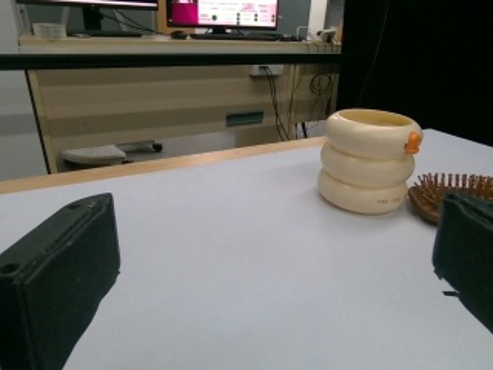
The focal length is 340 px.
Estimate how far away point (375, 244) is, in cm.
32.1
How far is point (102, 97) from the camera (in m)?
1.370
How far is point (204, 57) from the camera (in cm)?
116.1
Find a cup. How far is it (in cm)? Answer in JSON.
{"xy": [370, 159], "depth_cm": 34.2}
